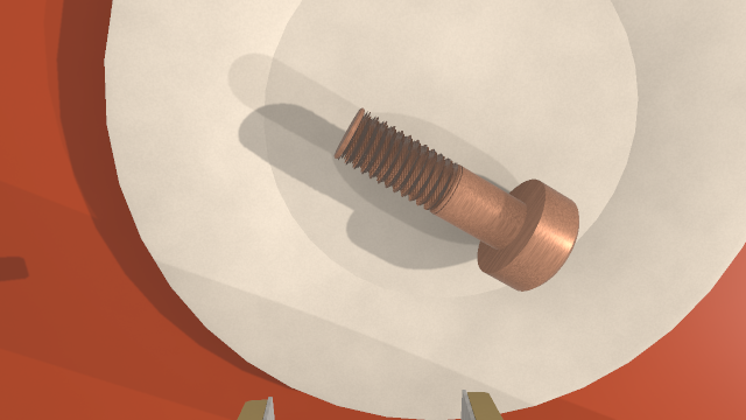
> Which is closer to the manipulator's fingertips, the surface at [96, 368] or the surface at [461, 221]?
(A) the surface at [96, 368]
(B) the surface at [461, 221]
B
> How far apart sideways are the gripper tips and the plate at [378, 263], and in what direction, in centimeters?
0.6 cm to the right
> Which is closer to the gripper's jaws: the bolt, or the surface at [669, 229]?
(A) the surface at [669, 229]
(B) the bolt
B
